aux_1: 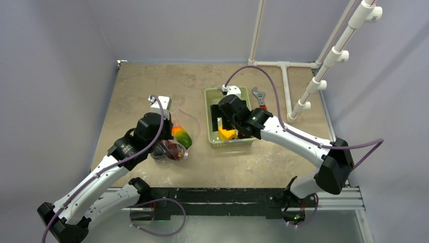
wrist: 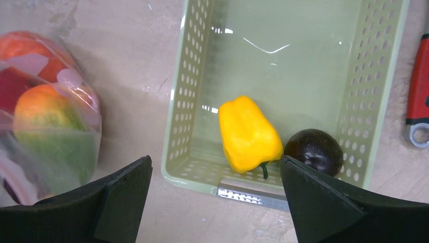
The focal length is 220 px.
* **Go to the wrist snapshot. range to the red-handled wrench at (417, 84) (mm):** 259
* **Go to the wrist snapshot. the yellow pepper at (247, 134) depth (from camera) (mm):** 237
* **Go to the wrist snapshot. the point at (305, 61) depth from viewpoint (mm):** 286
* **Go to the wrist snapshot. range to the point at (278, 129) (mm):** 296
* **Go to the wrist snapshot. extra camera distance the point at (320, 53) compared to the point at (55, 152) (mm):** 72
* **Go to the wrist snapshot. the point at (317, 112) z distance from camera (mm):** 287
